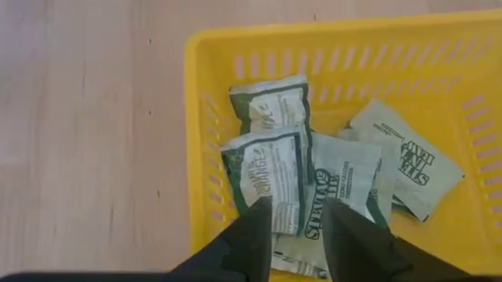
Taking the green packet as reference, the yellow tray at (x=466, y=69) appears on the right side in the photo.
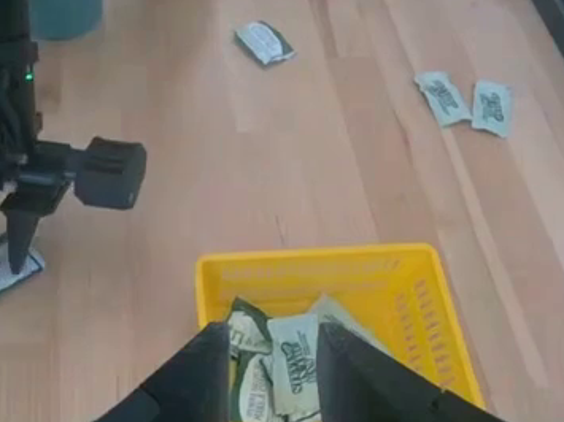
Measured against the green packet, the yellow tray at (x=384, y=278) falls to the right in the image.
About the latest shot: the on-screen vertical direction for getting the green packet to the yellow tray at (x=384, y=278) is down
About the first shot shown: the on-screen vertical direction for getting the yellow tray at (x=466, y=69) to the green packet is down
